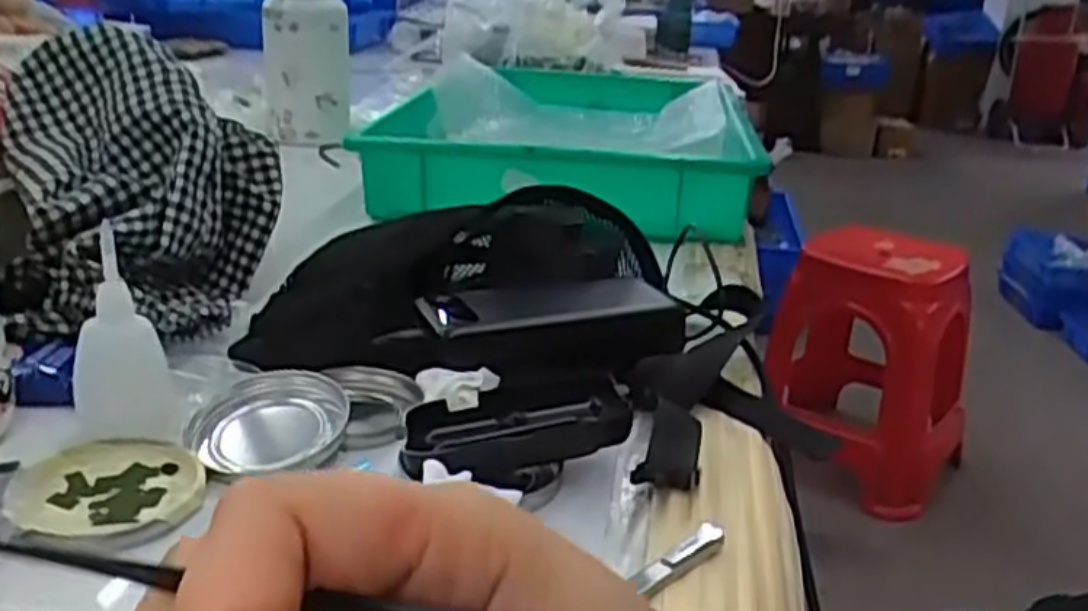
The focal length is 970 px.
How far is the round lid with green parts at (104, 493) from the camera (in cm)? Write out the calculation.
Endpoints: (3, 493), (204, 493)
Real span ≈ 9.0 cm
Span in the image = 204 - 3 = 201 px
Distance from the camera = focal length · real span / span in the image = 970 · 9.0 / 201 = 43.4 cm
